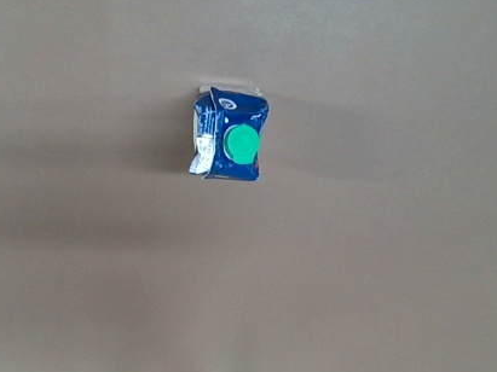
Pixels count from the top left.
Input: Hey, how wide's the green cap? Roughly is fine.
Output: That'd be about 0.03 metres.
Input: distance camera the green cap
Roughly is fine.
Output: Looks like 0.42 metres.
